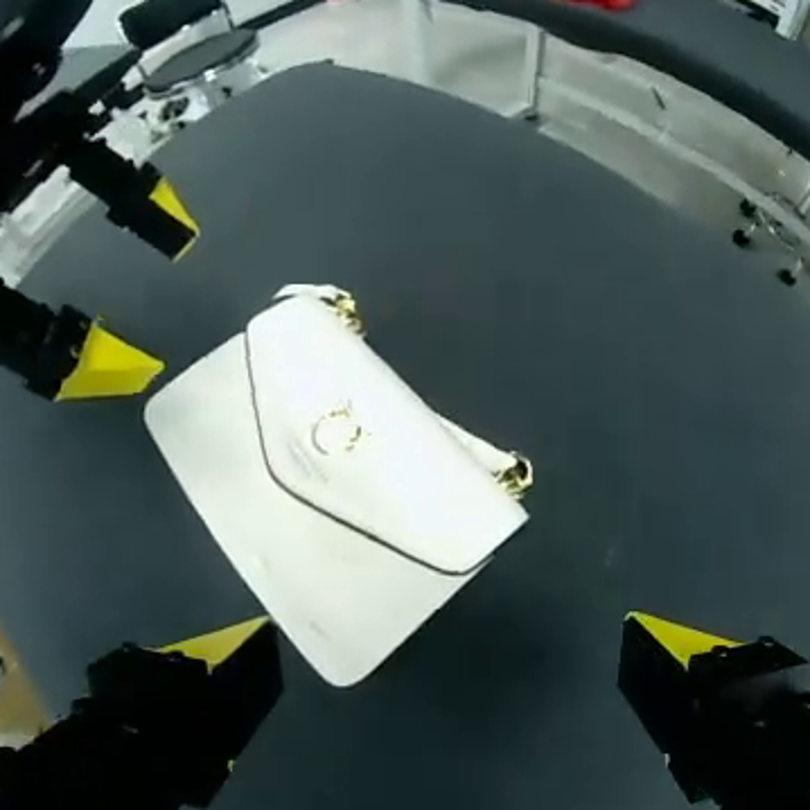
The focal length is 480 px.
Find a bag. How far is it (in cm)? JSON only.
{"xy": [341, 474], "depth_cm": 23.2}
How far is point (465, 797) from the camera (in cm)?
22.9
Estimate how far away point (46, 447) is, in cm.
30.7
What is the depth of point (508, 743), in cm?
24.0
